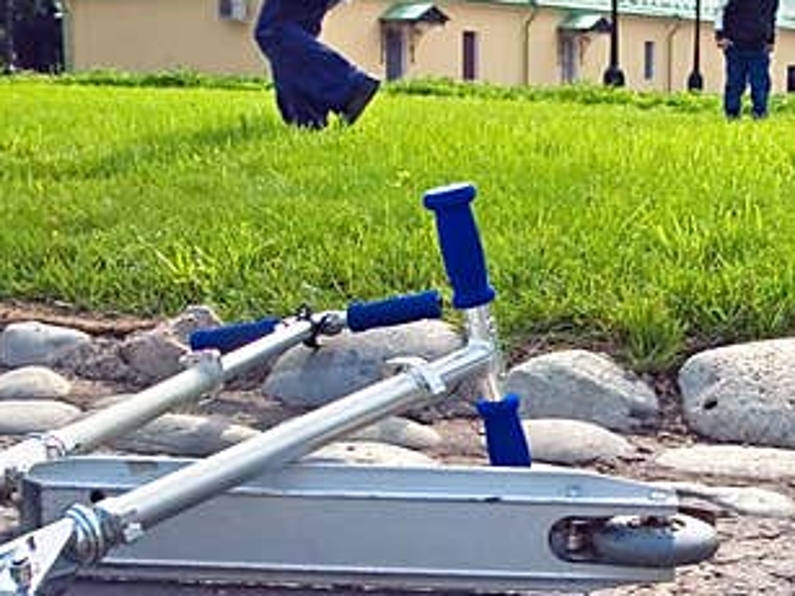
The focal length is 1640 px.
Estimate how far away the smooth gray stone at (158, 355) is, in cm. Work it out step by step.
Edges: (123, 367), (185, 343)
Real size: about 19.7 cm
Size in the image = sqrt((185 - 123)^2 + (367 - 343)^2) = 66 px
Depth = focal length * real size / size in the image = 1640 * 19.7 / 66 = 489.5 cm
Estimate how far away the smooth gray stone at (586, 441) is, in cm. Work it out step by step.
Edges: (528, 445), (633, 446)
Real size: about 26.6 cm
Size in the image = sqrt((633 - 528)^2 + (446 - 445)^2) = 105 px
Depth = focal length * real size / size in the image = 1640 * 26.6 / 105 = 415.5 cm
